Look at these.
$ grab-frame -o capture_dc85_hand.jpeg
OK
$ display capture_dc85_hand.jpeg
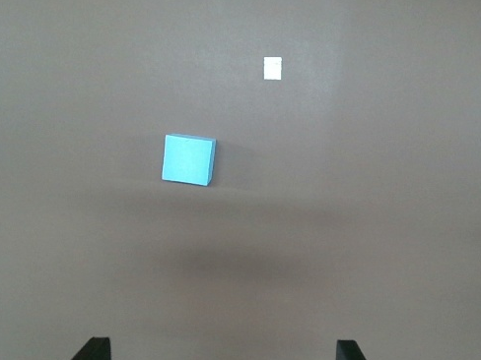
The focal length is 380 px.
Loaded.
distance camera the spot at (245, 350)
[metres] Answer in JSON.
{"estimate_m": 0.607}
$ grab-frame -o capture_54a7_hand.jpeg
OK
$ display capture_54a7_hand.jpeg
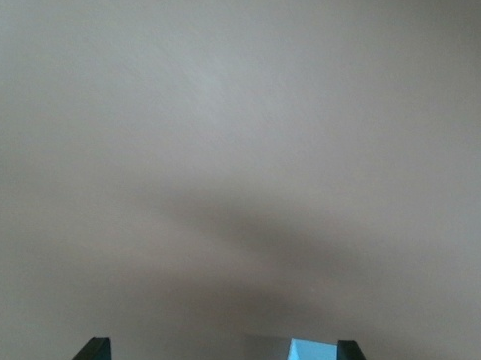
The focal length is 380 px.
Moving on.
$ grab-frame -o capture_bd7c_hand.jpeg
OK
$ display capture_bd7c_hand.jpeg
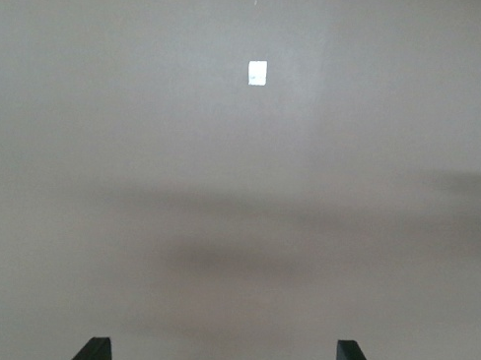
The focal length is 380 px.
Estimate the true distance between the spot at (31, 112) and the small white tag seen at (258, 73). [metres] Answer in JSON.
{"estimate_m": 0.331}
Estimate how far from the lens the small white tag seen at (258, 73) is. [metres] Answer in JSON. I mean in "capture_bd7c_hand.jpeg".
{"estimate_m": 0.546}
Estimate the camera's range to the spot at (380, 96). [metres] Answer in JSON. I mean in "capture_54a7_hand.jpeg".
{"estimate_m": 0.353}
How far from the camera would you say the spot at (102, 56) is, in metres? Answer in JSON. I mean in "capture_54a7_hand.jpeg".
{"estimate_m": 0.360}
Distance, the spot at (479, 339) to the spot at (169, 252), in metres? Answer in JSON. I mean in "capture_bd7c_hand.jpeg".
{"estimate_m": 0.527}
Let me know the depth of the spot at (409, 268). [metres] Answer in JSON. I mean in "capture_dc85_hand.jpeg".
{"estimate_m": 0.577}
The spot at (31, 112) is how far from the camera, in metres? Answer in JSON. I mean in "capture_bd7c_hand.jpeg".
{"estimate_m": 0.562}
